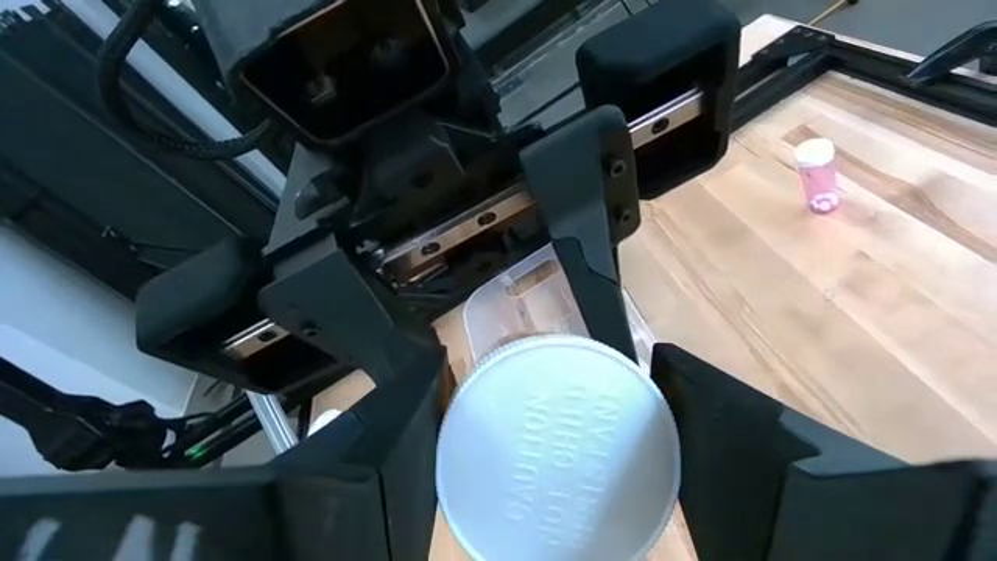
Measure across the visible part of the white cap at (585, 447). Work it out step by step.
Physical span ≈ 4.3 cm
Edge pixels: (438, 447), (678, 447)
Apparent span = 678 - 438 = 240 px
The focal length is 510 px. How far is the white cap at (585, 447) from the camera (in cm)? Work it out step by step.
Depth = focal length * physical span / apparent span = 510 * 4.3 / 240 = 9.1 cm
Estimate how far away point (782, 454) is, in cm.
6.3
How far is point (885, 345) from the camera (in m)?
0.336
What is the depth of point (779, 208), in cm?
45.8
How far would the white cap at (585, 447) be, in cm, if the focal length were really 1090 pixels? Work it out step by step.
Depth = focal length * physical span / apparent span = 1090 * 4.3 / 240 = 19.5 cm
